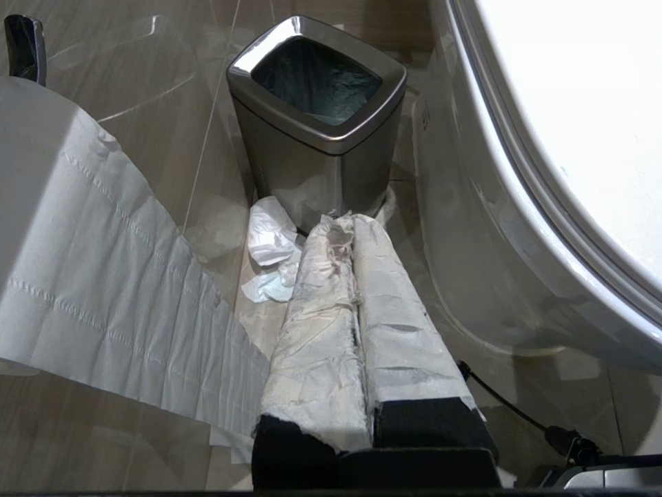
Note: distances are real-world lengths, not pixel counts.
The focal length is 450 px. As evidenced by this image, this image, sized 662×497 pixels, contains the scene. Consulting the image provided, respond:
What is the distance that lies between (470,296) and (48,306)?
0.582 m

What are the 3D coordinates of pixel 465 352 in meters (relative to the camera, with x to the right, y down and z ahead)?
(0.216, 0.167, 0.730)

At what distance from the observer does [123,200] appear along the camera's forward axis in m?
0.209

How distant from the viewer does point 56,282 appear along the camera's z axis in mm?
163

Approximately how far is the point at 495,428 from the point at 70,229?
0.670m

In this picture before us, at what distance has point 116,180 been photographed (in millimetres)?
202

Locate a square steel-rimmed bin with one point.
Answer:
(316, 103)

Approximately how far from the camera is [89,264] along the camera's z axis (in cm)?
18.4

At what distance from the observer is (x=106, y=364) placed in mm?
199

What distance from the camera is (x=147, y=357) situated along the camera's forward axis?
0.778 ft

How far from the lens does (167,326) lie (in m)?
0.262

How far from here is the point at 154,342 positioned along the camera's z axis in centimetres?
24.6

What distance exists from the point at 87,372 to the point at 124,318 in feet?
0.114

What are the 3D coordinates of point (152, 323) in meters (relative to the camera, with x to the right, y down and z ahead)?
(-0.099, 0.042, 0.243)
